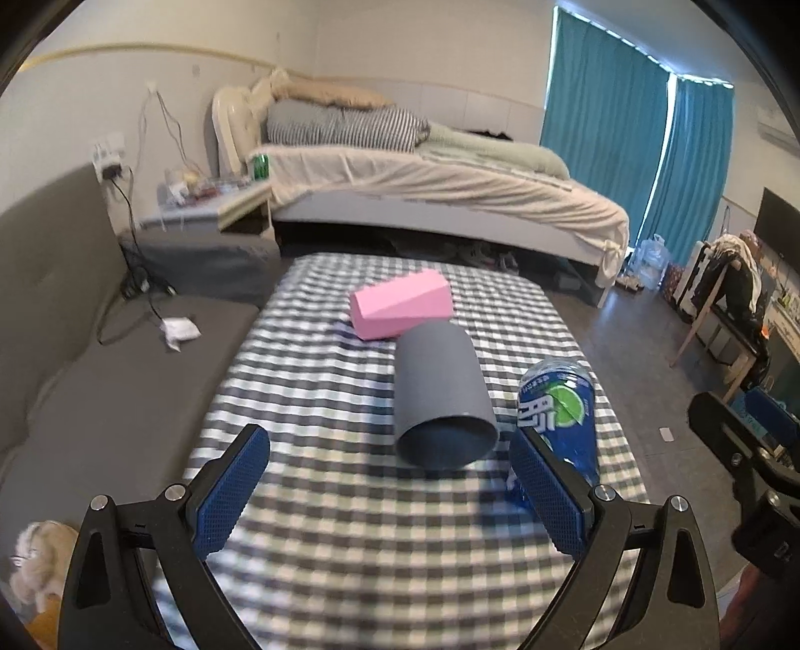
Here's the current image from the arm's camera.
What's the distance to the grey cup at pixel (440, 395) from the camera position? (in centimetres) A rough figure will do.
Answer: That's 19 centimetres.
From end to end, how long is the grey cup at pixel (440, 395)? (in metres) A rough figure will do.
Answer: That's around 0.12 metres.
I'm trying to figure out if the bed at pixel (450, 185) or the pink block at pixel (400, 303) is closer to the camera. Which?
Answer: The pink block is the nearer one.
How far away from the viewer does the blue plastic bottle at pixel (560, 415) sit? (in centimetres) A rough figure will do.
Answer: Estimated at 18 centimetres.
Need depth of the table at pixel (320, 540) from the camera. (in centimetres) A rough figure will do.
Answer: I'd say 16 centimetres.
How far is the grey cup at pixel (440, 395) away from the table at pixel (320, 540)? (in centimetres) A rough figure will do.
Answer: 12 centimetres
